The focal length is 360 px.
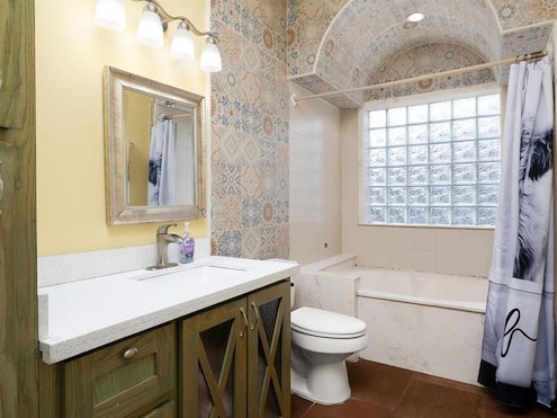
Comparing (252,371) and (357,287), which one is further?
(357,287)

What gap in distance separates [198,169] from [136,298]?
960mm

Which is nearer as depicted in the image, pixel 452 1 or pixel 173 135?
pixel 173 135

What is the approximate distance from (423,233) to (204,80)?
2.36 m

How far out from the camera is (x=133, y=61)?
66.5 inches

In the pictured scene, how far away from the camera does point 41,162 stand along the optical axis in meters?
1.36

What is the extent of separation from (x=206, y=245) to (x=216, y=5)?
4.55ft

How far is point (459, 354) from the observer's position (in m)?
2.28

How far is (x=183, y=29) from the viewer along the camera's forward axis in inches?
69.8

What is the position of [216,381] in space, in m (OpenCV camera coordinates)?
(-0.22, 0.62, 1.29)

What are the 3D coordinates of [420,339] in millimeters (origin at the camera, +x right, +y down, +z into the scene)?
(955, 878, 2399)

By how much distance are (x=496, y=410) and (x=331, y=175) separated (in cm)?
226

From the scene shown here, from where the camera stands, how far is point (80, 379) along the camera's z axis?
0.88 meters

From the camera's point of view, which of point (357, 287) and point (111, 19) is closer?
point (111, 19)

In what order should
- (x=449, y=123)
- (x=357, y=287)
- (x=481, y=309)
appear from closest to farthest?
(x=481, y=309)
(x=357, y=287)
(x=449, y=123)

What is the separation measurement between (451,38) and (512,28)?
116 cm

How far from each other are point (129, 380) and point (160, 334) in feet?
0.46

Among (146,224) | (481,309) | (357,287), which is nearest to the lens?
(146,224)

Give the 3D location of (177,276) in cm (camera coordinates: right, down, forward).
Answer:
(-47, 31, 169)

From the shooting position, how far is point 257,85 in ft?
8.14

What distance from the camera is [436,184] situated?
11.0 ft

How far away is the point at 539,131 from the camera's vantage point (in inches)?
78.7

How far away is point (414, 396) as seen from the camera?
83.2 inches
